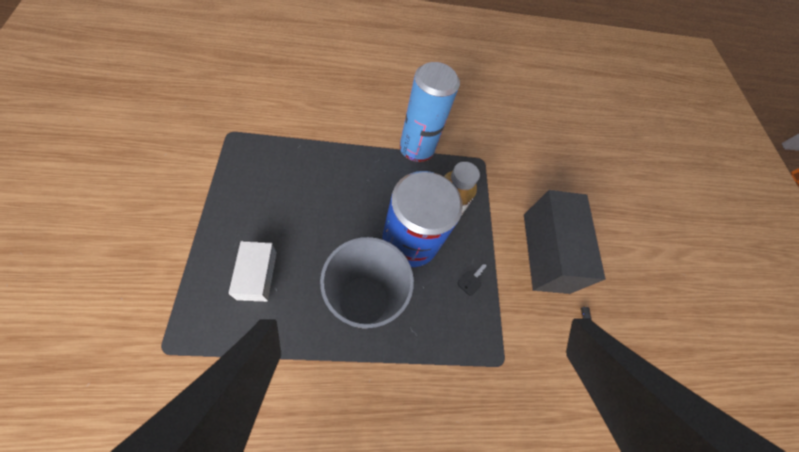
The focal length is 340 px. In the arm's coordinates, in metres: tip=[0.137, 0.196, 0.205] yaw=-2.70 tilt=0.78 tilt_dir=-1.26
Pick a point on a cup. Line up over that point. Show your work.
Cup: pixel (366, 282)
Where the gripper would land if it went straight down: (373, 368)
Error right in the picture ≈ -0.012 m
Error up in the picture ≈ 0.094 m
Picture right, in the arm's axes = (cos(yaw), sin(yaw)) = (cos(-2.70), sin(-2.70)) = (-0.904, -0.427)
Picture up, in the arm's axes = (-sin(yaw), cos(yaw)) = (0.427, -0.904)
Move = error right * picture right + error up * picture up = -0.012 * (-0.904, -0.427) + 0.094 * (0.427, -0.904) = (0.051, -0.080) m
Target = tip + move = (0.137, 0.196) + (0.051, -0.080) = (0.188, 0.116) m
Length of the move = sqrt(0.051^2 + (-0.080)^2) = 0.095 m
Lined up already (within 0.02 m)? 0.095 >= 0.02, so no
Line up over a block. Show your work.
Block: pixel (252, 271)
Where the gripper would land if it went straight down: (373, 368)
Error right in the picture ≈ -0.137 m
Error up in the picture ≈ 0.095 m
Picture right, in the arm's axes = (cos(yaw), sin(yaw)) = (cos(-2.70), sin(-2.70)) = (-0.904, -0.427)
Picture up, in the arm's axes = (-sin(yaw), cos(yaw)) = (0.427, -0.904)
Move = error right * picture right + error up * picture up = -0.137 * (-0.904, -0.427) + 0.095 * (0.427, -0.904) = (0.164, -0.027) m
Target = tip + move = (0.137, 0.196) + (0.164, -0.027) = (0.301, 0.169) m
Length of the move = sqrt(0.164^2 + (-0.027)^2) = 0.166 m
Lined up already (within 0.02 m)? 0.166 >= 0.02, so no
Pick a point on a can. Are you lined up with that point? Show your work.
Can: pixel (421, 216)
Where the gripper would land if it went straight down: (373, 368)
Error right in the picture ≈ 0.035 m
Error up in the picture ≈ 0.135 m
Picture right, in the arm's axes = (cos(yaw), sin(yaw)) = (cos(-2.70), sin(-2.70)) = (-0.904, -0.427)
Picture up, in the arm's axes = (-sin(yaw), cos(yaw)) = (0.427, -0.904)
Move = error right * picture right + error up * picture up = 0.035 * (-0.904, -0.427) + 0.135 * (0.427, -0.904) = (0.026, -0.137) m
Target = tip + move = (0.137, 0.196) + (0.026, -0.137) = (0.163, 0.059) m
Length of the move = sqrt(0.026^2 + (-0.137)^2) = 0.139 m
Lined up (within 0.02 m)? 0.139 >= 0.02, so no
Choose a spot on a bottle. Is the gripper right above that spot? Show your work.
Bottle: pixel (464, 181)
Where the gripper would land if it went straight down: (373, 368)
Error right in the picture ≈ 0.089 m
Error up in the picture ≈ 0.190 m
Picture right, in the arm's axes = (cos(yaw), sin(yaw)) = (cos(-2.70), sin(-2.70)) = (-0.904, -0.427)
Picture up, in the arm's axes = (-sin(yaw), cos(yaw)) = (0.427, -0.904)
Move = error right * picture right + error up * picture up = 0.089 * (-0.904, -0.427) + 0.190 * (0.427, -0.904) = (0.001, -0.210) m
Target = tip + move = (0.137, 0.196) + (0.001, -0.210) = (0.138, -0.014) m
Length of the move = sqrt(0.001^2 + (-0.210)^2) = 0.210 m
Lined up (within 0.02 m)? 0.210 >= 0.02, so no
